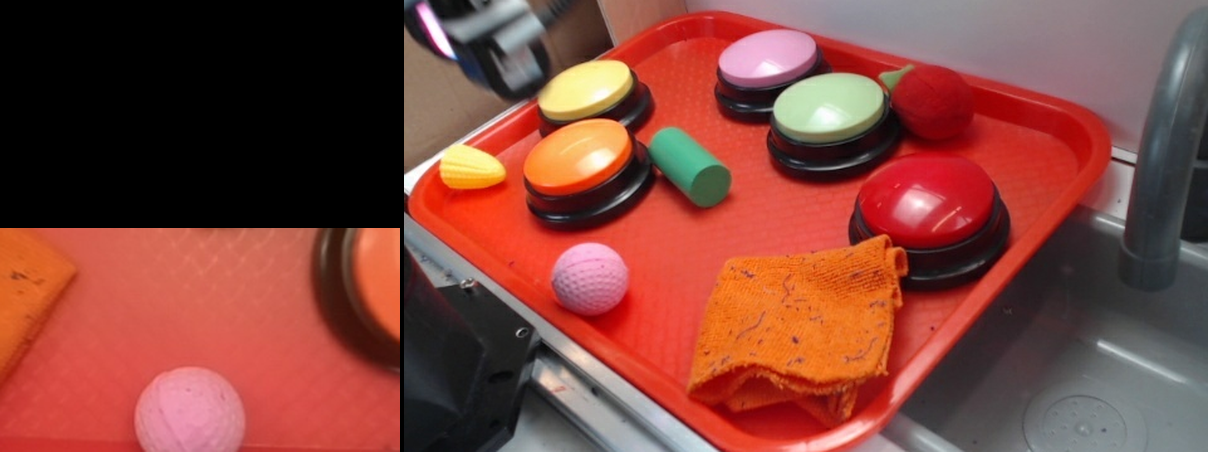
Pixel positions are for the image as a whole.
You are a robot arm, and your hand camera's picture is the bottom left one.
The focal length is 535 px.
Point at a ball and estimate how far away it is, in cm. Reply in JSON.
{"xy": [187, 419], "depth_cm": 18.0}
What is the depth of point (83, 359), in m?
0.219
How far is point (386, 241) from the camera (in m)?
0.182
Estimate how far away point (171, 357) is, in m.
0.217
